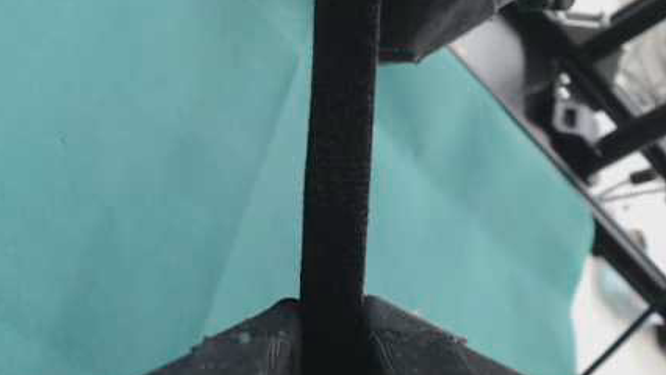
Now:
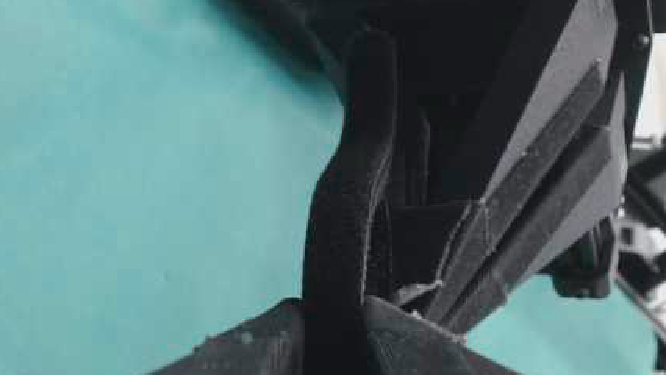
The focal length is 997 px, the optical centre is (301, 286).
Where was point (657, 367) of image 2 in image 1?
[595, 253]
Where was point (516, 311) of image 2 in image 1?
[450, 191]
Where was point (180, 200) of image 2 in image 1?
[84, 62]
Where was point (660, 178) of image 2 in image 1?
[608, 59]
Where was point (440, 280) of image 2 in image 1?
moved
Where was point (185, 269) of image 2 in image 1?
[87, 136]
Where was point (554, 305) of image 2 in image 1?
[490, 186]
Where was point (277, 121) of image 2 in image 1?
out of view
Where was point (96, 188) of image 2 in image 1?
out of view
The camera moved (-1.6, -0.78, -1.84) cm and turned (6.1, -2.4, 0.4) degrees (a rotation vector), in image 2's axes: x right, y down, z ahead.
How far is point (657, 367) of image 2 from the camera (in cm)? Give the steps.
In image 1: (595, 253)
Lens distortion: small
With the camera's turn undone = (595, 253) rotated by (-6.1, 2.4, -0.4) degrees = (642, 357)
Parallax in x = 642 - 657 = -15 px
Pixels from centre = 642 - 301 = 341 px
Depth = (focal length × move right - pixels from centre × move ahead) / parallax = (997 × (-1.6) - 341 × (-1.84)) / (-15) = (-1595.2 - (-627.44)) / (-15) = -967.76 / (-15) = 64.5 cm
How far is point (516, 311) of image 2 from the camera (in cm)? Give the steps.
In image 1: (450, 191)
Lens distortion: small
With the camera's turn undone = (450, 191) rotated by (-6.1, 2.4, -0.4) degrees = (492, 296)
Parallax in x = 492 - 516 = -24 px
Pixels from centre = 492 - 301 = 191 px
Depth = (focal length × move right - pixels from centre × move ahead) / parallax = (997 × (-1.6) - 191 × (-1.84)) / (-24) = (-1595.2 - (-351.44)) / (-24) = -1243.76 / (-24) = 51.8 cm
